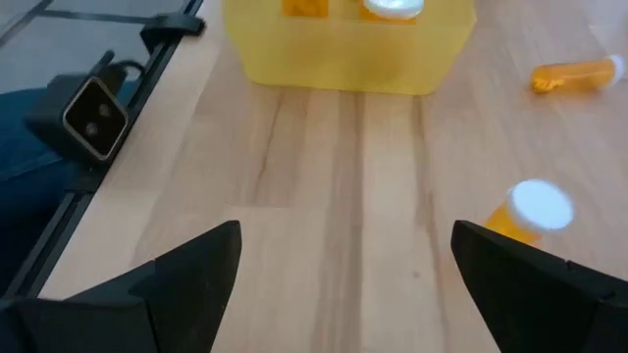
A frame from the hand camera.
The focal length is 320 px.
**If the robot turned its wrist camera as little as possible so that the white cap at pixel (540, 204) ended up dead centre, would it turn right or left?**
Right.

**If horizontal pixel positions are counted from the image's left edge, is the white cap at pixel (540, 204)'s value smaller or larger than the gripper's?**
Larger.

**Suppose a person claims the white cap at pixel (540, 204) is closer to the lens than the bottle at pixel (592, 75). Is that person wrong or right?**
Right.

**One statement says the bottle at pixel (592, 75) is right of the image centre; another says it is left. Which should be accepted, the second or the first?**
The first.

